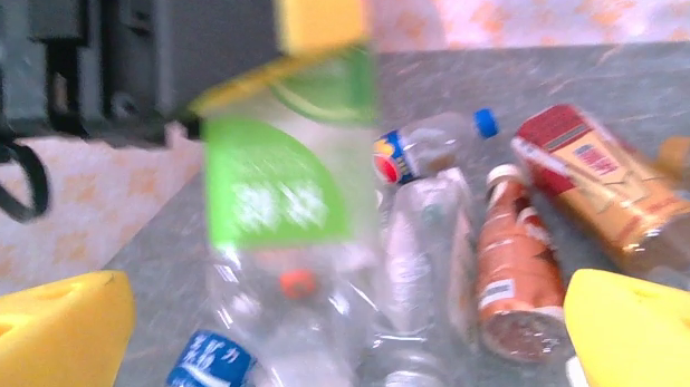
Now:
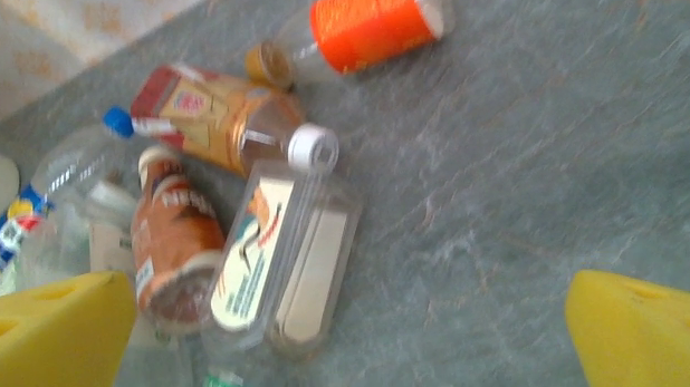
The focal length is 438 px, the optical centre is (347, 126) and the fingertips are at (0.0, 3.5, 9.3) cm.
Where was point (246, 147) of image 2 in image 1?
[654, 245]
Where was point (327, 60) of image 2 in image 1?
out of view
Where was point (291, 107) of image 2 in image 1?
out of view
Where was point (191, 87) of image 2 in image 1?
[602, 147]
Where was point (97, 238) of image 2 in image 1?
[459, 221]
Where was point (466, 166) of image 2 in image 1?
out of view
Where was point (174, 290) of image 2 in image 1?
[514, 318]
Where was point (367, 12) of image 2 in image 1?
out of view
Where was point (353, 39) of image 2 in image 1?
out of view
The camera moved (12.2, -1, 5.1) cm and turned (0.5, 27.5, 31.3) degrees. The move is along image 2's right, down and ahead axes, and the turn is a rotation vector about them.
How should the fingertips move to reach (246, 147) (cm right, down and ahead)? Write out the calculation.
Same point in image 1: (654, 245)
Lens distortion: small
With the camera's turn undone = (654, 245) rotated by (-0.5, -27.5, -31.3) degrees = (426, 132)
Shift in x = 426 - 246 = 180 px
Pixels from centre = 426 - 347 = 79 px
Depth = (focal length * move right - pixels from centre * move ahead) / shift = (438 * 12.2 - 79 * 5.1) / 180 = (5343.6 - 402.9) / 180 = 4940.7 / 180 = 27.4 cm
Right of the camera = (x - centre x) * depth / focal length = (246 - 347) * 27.4 / 438 = -6.3 cm
Down from the camera = (y - centre y) * depth / focal length = (147 - 126) * 27.4 / 438 = 1.3 cm
Offset = (right, down, depth) - fingertips = (-6.3, 1.3, 27.4) - (0.0, 3.5, 9.3) = (-6.3, -2.2, 18.1) cm
Would closing now pinch that exact spot? no
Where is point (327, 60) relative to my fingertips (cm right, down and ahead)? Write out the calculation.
Same point in image 1: out of view, so can't triangulate
Estimated depth: about 30.2 cm
Right of the camera = (x - centre x) * depth / focal length = (327 - 347) * 30.2 / 438 = -1.4 cm
Down from the camera = (y - centre y) * depth / focal length = (60 - 126) * 30.2 / 438 = -4.6 cm
Offset = (right, down, depth) - fingertips = (-1.4, -4.6, 30.2) - (0.0, 3.5, 9.3) = (-1.4, -8.1, 20.9) cm
Would closing now pinch that exact spot? no
